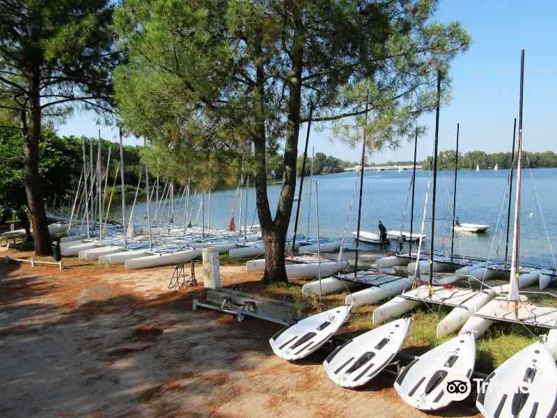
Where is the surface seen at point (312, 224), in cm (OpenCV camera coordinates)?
(280, 130, 3489)

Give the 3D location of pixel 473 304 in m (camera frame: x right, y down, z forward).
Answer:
(3.77, 1.86, 8.11)

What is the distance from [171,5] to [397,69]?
492 cm

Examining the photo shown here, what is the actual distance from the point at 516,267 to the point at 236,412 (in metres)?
5.68

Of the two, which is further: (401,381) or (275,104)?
(275,104)

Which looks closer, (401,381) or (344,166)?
(401,381)

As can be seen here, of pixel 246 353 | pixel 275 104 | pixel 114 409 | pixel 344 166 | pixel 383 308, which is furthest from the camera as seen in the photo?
pixel 344 166

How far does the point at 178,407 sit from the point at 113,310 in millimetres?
4795

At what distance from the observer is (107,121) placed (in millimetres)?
15784

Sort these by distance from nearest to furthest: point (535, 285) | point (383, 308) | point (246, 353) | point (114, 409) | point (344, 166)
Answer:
1. point (114, 409)
2. point (246, 353)
3. point (383, 308)
4. point (535, 285)
5. point (344, 166)

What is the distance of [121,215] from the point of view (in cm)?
4223

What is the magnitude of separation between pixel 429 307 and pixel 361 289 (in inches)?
91.3

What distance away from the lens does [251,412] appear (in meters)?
5.06

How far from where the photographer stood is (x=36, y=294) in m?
10.9

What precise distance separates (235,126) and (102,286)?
19.9 ft

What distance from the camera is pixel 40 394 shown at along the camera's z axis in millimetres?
5692

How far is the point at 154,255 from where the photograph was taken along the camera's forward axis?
15351 millimetres

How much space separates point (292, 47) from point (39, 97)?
10159mm

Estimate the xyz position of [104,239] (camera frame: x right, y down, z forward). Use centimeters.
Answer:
(-800, 139, 1954)

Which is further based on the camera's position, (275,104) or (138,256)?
(138,256)

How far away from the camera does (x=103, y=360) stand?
6685 millimetres

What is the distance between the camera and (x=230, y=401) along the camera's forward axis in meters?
5.32

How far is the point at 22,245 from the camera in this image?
748 inches
